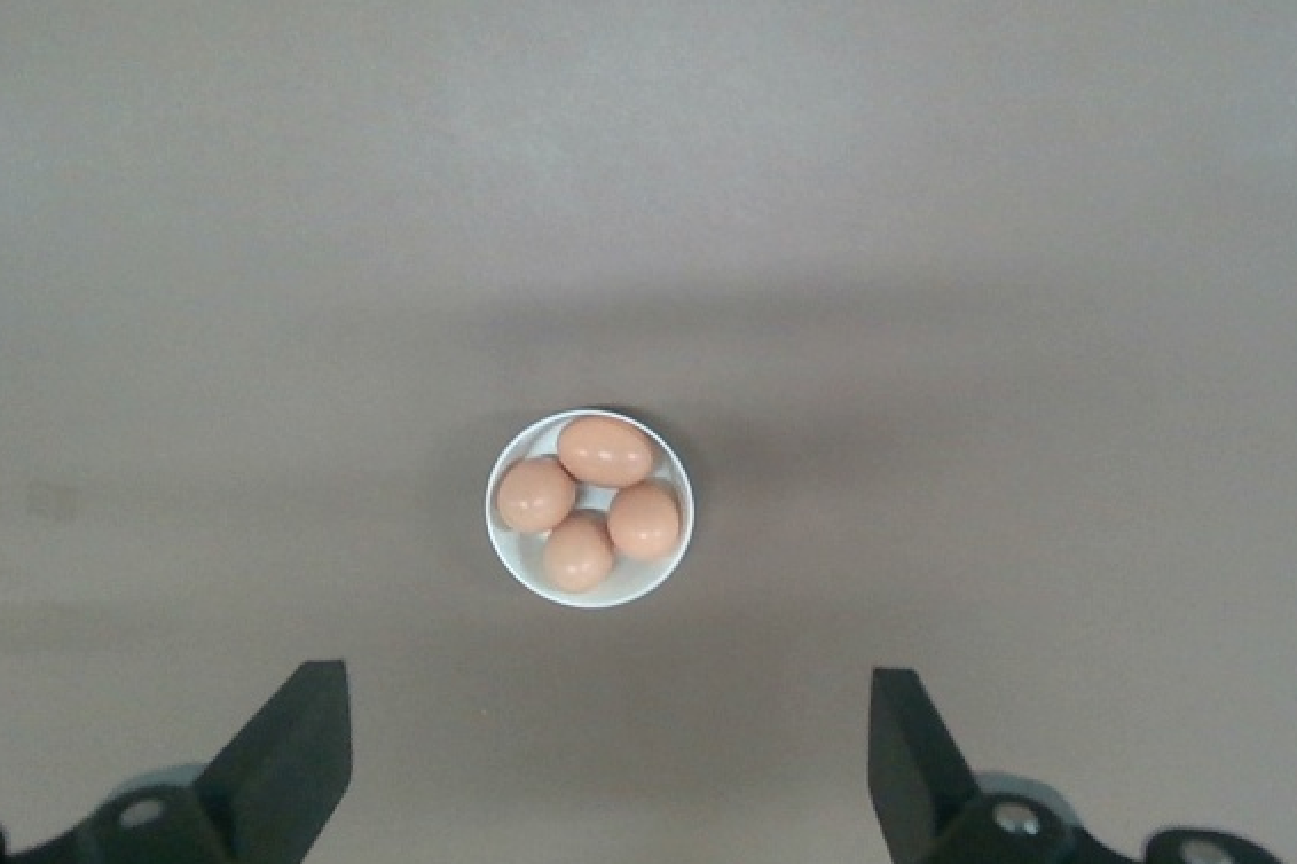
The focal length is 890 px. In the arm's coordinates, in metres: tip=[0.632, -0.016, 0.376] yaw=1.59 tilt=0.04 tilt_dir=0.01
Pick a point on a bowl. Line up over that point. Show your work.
Bowl: pixel (521, 551)
Spot straight below the gripper: (653, 365)
Offset right in the image ~ -0.080 m
Offset up in the image ~ -0.106 m
Image right, in the arm's axes = (cos(yaw), sin(yaw)) = (cos(1.59), sin(1.59)) = (-0.019, 1.000)
Image up, in the arm's axes = (-sin(yaw), cos(yaw)) = (-1.000, -0.019)
Move = offset right * image right + offset up * image up = -0.080 * (-0.019, 1.000) + (-0.106) * (-1.000, -0.019) = (0.108, -0.078) m
New position = tip + move = (0.632, -0.016) + (0.108, -0.078) = (0.740, -0.094) m
Distance to move = sqrt(0.108**2 + (-0.078)**2) = 0.133 m
Lined up before moving (within 0.02 m)? 0.133 >= 0.02, so no
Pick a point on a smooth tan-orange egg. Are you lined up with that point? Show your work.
Smooth tan-orange egg: pixel (642, 521)
Spot straight below the gripper: (653, 365)
Offset right in the image ~ -0.008 m
Offset up in the image ~ -0.083 m
Image right, in the arm's axes = (cos(yaw), sin(yaw)) = (cos(1.59), sin(1.59)) = (-0.019, 1.000)
Image up, in the arm's axes = (-sin(yaw), cos(yaw)) = (-1.000, -0.019)
Move = offset right * image right + offset up * image up = -0.008 * (-0.019, 1.000) + (-0.083) * (-1.000, -0.019) = (0.083, -0.006) m
New position = tip + move = (0.632, -0.016) + (0.083, -0.006) = (0.715, -0.022) m
Distance to move = sqrt(0.083**2 + (-0.006)**2) = 0.083 m
Lined up (within 0.02 m)? 0.083 >= 0.02, so no
